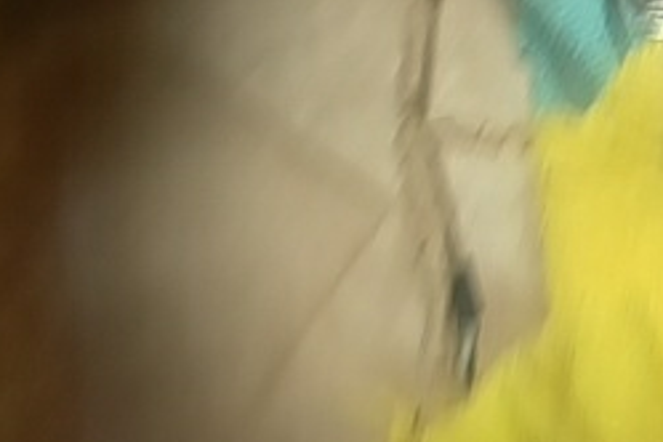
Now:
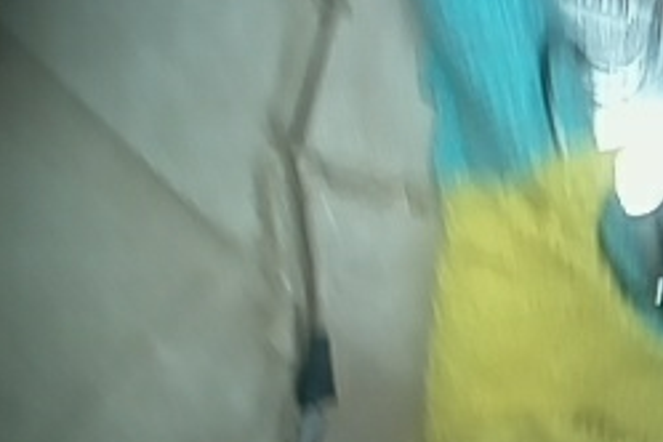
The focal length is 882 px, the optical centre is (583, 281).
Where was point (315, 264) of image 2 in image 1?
[452, 204]
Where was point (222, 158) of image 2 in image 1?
[368, 131]
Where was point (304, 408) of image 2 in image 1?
[461, 319]
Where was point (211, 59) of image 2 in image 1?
[348, 55]
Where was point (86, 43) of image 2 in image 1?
[250, 58]
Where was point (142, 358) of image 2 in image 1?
[329, 297]
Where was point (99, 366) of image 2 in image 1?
[297, 309]
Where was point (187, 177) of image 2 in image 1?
[343, 150]
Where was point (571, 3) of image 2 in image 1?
out of view
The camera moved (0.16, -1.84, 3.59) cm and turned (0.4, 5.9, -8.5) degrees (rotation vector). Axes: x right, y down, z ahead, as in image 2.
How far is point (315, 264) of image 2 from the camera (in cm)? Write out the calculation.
Same point in image 1: (452, 204)
Lens distortion: small
Corrected for the turn = (452, 204) rotated by (-0.4, -5.9, 8.5) degrees = (371, 183)
Parallax in y = 183 - 264 = -81 px
Pixels from centre = 183 - 281 = -98 px
Depth = (focal length * move down - pixels from centre * move ahead) / parallax = (882 * (-1.84) - (-98) * 3.59) / (-81) = (-1622.88 - (-351.82)) / (-81) = -1271.06 / (-81) = 15.7 cm
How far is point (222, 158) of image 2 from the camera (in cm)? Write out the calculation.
Same point in image 1: (368, 131)
Lens distortion: small
Corrected for the turn = (368, 131) rotated by (-0.4, -5.9, 8.5) degrees = (295, 95)
Parallax in x = 295 - 222 = 73 px
Pixels from centre = 295 - 583 = -288 px
Depth = (focal length * move right - pixels from centre * move ahead) / parallax = (882 * 0.16 - (-288) * 3.59) / 73 = (141.12 - (-1033.92)) / 73 = 1175.04 / 73 = 16.1 cm
